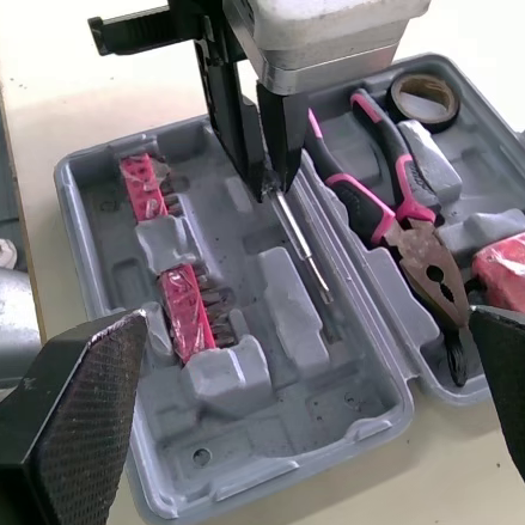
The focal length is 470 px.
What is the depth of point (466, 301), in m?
0.220
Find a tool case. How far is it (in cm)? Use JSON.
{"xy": [240, 423], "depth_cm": 20.5}
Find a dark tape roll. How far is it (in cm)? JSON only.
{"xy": [427, 89], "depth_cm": 28.8}
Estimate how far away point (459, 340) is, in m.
0.215
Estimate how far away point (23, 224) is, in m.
0.268
